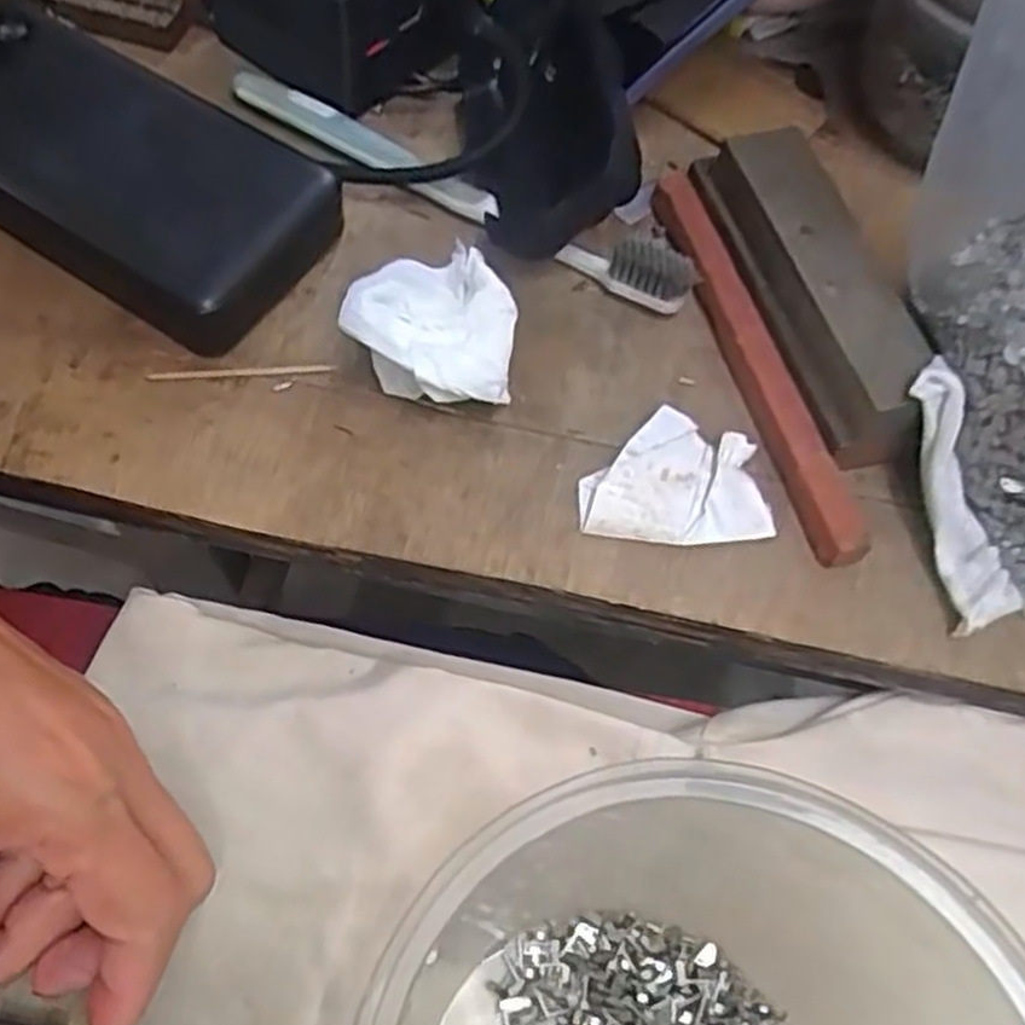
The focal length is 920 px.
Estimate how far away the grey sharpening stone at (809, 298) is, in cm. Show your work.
Opposite edges: (736, 136), (897, 451)
Real span ≈ 10.8 cm
Span in pixels = √((897 − 736)² + (451 − 136)²) = 354 px
Depth = focal length × real span ÷ span in pixels = 920 × 10.8 ÷ 354 = 28.1 cm
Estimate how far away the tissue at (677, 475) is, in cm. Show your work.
Opposite edges: (578, 505), (770, 505)
Real span ≈ 5.7 cm
Span in pixels = 770 − 578 = 192 px
Depth = focal length × real span ÷ span in pixels = 920 × 5.7 ÷ 192 = 27.3 cm
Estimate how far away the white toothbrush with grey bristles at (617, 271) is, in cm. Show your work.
Opposite edges: (242, 69), (691, 295)
Real span ≈ 17.3 cm
Span in pixels = √((691 − 242)² + (295 − 69)²) = 503 px
Depth = focal length × real span ÷ span in pixels = 920 × 17.3 ÷ 503 = 31.6 cm
